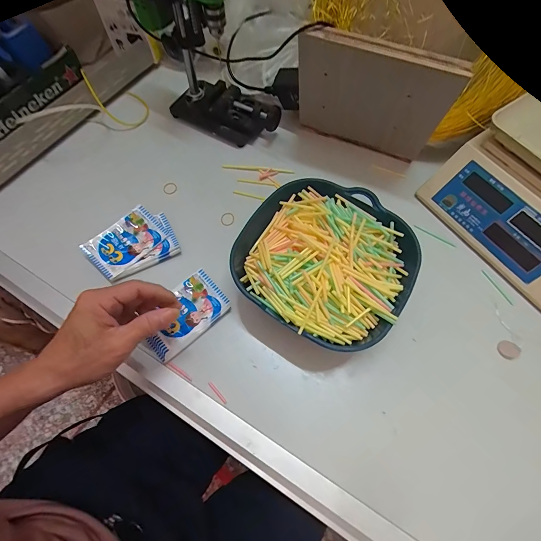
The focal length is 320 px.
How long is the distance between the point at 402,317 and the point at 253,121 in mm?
389

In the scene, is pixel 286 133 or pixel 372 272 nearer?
pixel 372 272

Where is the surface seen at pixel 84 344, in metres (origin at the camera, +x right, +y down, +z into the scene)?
(-0.173, 0.069, 0.297)

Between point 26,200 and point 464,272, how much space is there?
0.663 m

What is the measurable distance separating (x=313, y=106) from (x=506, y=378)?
18.26 inches

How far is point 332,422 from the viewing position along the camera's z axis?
37.8 cm

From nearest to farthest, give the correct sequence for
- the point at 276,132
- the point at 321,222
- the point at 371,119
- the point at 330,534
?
the point at 321,222, the point at 371,119, the point at 276,132, the point at 330,534

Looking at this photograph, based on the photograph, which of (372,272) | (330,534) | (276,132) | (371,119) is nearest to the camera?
(372,272)

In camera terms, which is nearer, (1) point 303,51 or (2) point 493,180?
(1) point 303,51

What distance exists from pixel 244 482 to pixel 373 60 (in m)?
0.597

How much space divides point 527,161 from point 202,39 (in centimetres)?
50.7

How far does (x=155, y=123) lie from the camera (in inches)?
22.99

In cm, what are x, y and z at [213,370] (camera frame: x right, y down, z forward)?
(-7.1, 12.5, 39.6)

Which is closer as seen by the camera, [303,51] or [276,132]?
[303,51]

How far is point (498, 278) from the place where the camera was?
45.4 centimetres

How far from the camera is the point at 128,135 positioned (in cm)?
55.7

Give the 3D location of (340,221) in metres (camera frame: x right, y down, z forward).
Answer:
(0.087, -0.061, 0.398)

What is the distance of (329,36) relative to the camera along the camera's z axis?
38.4 centimetres

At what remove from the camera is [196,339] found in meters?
0.412

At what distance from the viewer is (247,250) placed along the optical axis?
1.339 feet

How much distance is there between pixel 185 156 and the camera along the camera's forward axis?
55.3cm

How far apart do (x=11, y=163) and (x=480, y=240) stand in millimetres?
702

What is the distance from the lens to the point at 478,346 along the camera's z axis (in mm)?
418
